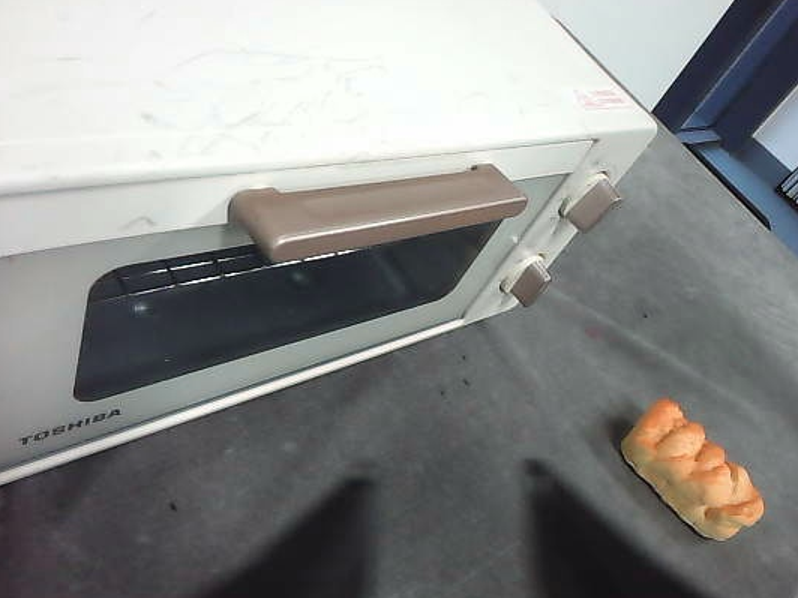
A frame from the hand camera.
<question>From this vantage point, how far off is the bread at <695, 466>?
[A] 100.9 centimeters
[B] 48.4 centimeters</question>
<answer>B</answer>
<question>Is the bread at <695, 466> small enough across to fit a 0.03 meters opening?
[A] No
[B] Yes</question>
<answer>A</answer>
